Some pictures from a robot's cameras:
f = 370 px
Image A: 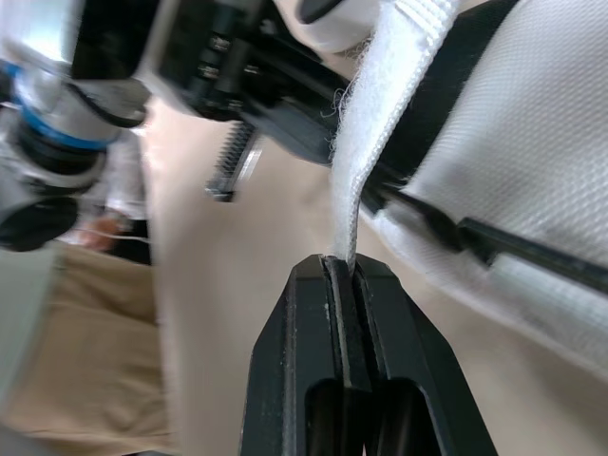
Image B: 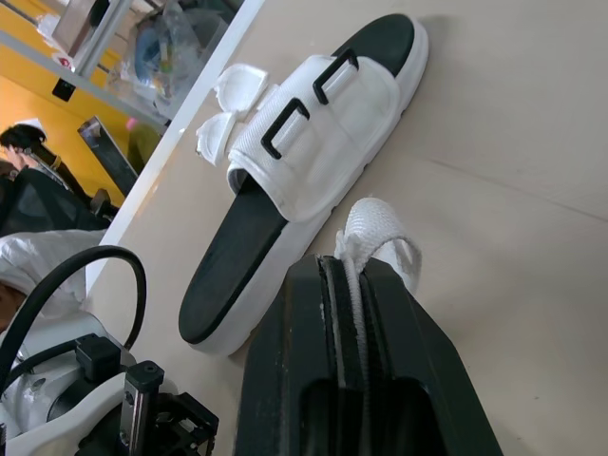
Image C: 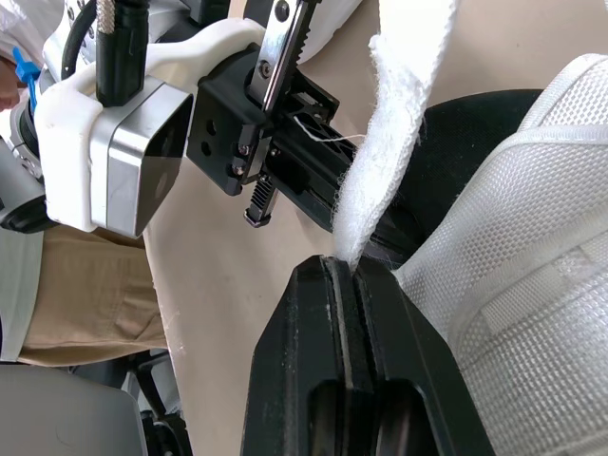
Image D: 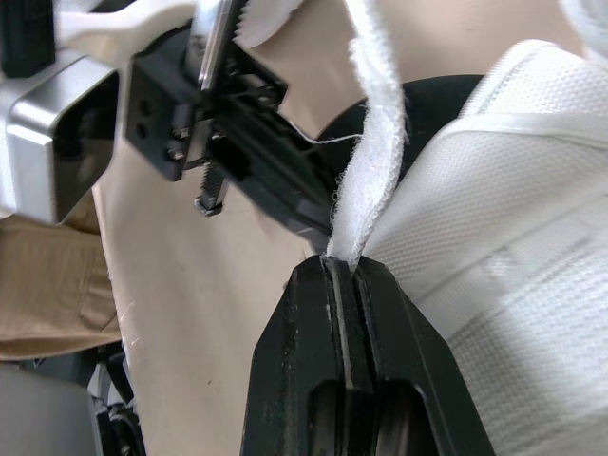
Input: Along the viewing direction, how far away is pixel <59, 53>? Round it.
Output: 4 inches.
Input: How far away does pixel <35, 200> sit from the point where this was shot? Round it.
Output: 4 inches.
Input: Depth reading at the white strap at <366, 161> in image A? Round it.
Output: 3 inches.
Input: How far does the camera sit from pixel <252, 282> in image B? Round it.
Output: 10 inches.
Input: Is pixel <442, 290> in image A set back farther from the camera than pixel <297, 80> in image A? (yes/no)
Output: No.
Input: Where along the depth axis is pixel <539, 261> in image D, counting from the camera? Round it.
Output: 3 inches.
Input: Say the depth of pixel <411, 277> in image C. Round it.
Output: 4 inches.
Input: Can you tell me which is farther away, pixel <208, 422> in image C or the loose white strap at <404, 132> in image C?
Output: Pixel <208, 422> in image C.
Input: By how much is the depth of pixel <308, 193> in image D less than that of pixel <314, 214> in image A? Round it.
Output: 2 inches.
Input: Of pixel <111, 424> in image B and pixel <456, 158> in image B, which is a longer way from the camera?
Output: Pixel <456, 158> in image B.
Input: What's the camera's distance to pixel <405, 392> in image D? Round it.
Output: 2 inches.
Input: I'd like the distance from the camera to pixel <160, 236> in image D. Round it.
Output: 10 inches.
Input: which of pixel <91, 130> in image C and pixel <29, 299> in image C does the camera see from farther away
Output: Pixel <29, 299> in image C.
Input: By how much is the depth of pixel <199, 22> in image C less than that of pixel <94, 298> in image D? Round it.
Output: 19 inches.
